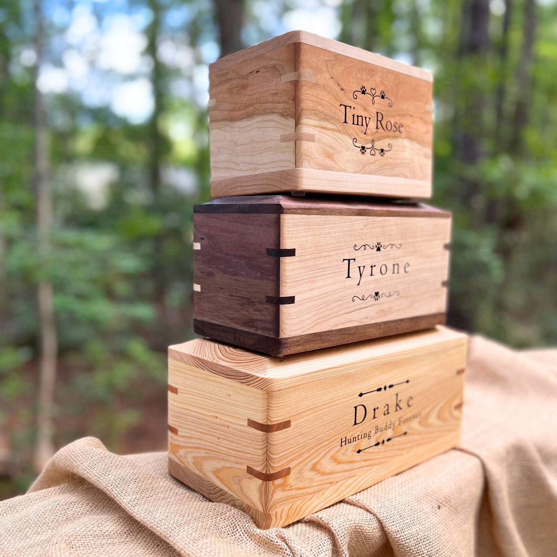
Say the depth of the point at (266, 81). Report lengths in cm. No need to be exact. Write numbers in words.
Sixty-five centimetres.
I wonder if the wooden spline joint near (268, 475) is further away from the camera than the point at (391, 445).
No.
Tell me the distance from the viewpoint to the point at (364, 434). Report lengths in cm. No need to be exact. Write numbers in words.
Sixty-nine centimetres.
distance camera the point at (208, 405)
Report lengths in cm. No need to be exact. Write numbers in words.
Sixty-seven centimetres.
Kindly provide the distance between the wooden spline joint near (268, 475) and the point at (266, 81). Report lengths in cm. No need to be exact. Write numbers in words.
Thirty-three centimetres.
